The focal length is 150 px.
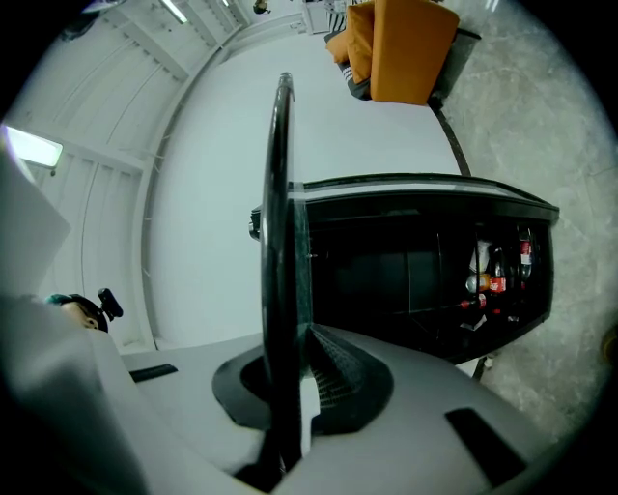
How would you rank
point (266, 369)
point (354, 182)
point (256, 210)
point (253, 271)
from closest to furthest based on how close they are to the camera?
point (266, 369) → point (256, 210) → point (354, 182) → point (253, 271)

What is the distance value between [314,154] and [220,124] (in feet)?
3.310

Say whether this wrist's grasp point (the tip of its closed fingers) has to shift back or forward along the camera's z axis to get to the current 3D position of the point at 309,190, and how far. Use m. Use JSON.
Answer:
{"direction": "forward", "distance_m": 0.457}

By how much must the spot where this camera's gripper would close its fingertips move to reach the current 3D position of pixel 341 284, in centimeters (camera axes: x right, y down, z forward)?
(13.8, 9.0, 46.6)

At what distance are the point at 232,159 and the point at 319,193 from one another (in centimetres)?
73.8

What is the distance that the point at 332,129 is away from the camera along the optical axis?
0.634 m

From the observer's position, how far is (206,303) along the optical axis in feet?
2.721

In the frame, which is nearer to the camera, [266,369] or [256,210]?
[266,369]

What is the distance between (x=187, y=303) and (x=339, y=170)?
1.327 metres

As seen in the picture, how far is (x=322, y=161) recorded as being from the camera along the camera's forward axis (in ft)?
2.084

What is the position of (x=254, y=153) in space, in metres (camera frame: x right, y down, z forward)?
(-0.342, -0.605, 0.790)

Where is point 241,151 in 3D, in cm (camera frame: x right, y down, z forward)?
(-44.7, -65.4, 81.5)

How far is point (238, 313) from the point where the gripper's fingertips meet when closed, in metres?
0.847

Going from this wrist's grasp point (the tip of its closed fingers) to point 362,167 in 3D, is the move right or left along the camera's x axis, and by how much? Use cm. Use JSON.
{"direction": "right", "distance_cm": 24.9}

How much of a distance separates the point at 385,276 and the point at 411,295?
0.452 feet

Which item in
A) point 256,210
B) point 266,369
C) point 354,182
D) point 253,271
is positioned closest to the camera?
point 266,369

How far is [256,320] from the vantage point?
0.743 m

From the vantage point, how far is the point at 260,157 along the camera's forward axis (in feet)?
2.552

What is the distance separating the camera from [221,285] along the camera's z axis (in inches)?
31.54

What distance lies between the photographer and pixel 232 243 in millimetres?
792

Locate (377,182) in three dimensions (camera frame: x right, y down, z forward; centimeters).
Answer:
(26.3, -25.9, 50.3)

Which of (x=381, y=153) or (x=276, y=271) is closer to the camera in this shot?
(x=276, y=271)

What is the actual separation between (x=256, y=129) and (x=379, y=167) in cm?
84.9

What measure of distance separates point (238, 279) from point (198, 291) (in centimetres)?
38.5

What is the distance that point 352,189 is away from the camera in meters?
0.530

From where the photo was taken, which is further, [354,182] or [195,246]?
[195,246]

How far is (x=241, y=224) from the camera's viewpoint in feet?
2.563
